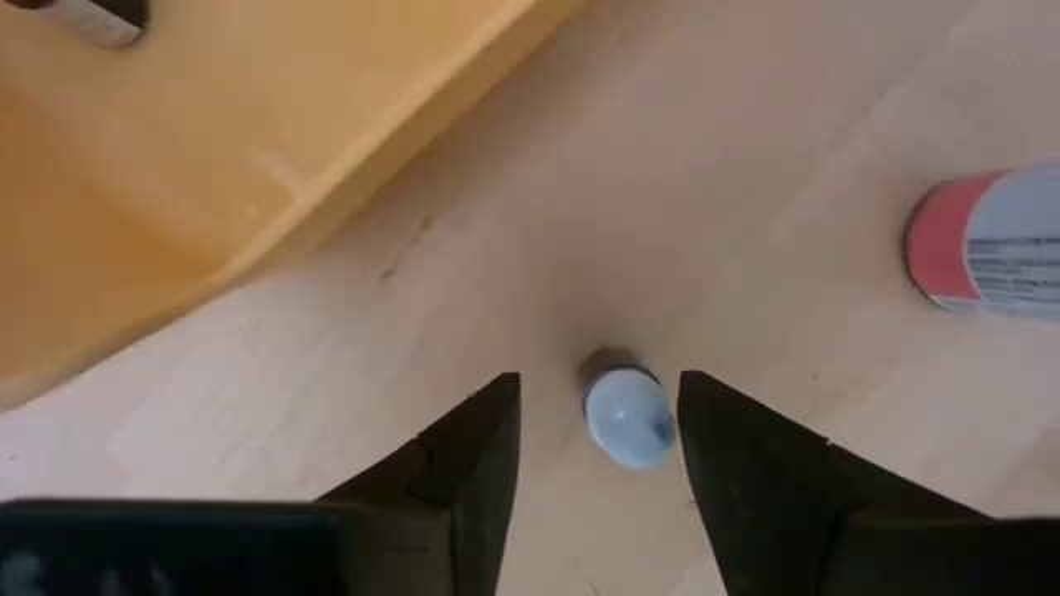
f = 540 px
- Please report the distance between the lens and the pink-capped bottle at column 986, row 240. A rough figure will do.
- 12 cm
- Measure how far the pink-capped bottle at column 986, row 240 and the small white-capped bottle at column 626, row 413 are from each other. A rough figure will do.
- 9 cm
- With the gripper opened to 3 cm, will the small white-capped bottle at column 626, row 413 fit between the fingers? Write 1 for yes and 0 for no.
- 1
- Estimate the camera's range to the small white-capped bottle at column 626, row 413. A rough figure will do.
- 11 cm
